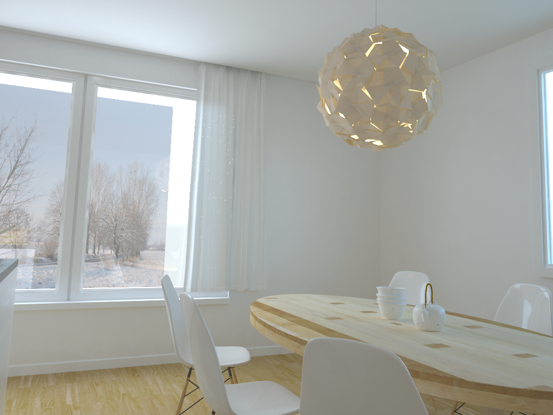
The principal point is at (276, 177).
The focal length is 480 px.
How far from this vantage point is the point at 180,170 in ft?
14.5

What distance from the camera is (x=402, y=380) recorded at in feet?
3.53

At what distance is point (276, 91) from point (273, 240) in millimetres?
1491

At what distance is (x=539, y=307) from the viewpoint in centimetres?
269

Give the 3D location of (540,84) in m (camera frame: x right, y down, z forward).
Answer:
(1.95, -0.68, 3.53)

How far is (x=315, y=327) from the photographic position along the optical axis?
2.19 m

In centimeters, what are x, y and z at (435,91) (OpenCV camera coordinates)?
(77, -42, 233)

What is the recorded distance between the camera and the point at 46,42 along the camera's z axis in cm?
398

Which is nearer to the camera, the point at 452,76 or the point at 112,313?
the point at 112,313

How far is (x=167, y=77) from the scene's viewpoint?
172 inches

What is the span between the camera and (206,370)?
5.86 feet

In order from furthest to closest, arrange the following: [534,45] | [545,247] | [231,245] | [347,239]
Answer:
[347,239]
[231,245]
[534,45]
[545,247]

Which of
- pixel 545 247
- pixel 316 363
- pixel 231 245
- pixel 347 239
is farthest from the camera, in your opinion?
pixel 347 239

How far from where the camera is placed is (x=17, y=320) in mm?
3704

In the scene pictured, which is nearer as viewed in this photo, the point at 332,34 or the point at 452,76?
the point at 332,34

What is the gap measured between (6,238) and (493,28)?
13.4 feet

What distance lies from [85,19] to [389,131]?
257 cm

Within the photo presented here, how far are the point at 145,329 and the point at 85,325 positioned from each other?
1.59ft

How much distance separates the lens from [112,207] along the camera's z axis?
416 centimetres

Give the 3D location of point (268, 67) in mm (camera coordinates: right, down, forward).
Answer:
(-79, -1039, 4538)

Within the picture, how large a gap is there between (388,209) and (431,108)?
290cm

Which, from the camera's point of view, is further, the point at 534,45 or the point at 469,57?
the point at 469,57

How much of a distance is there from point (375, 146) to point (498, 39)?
2023 millimetres
